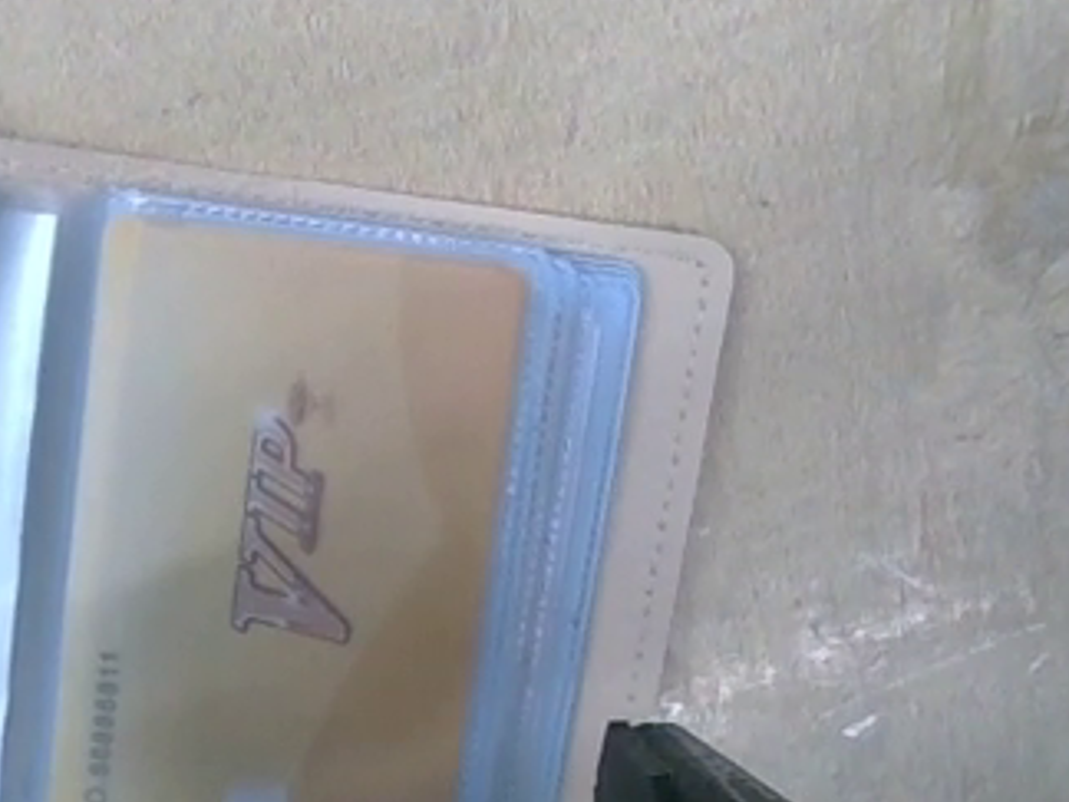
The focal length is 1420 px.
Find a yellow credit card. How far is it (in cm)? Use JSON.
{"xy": [301, 371], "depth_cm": 18.0}
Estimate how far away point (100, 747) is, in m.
0.189
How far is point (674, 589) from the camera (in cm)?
19.7
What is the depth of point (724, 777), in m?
0.122
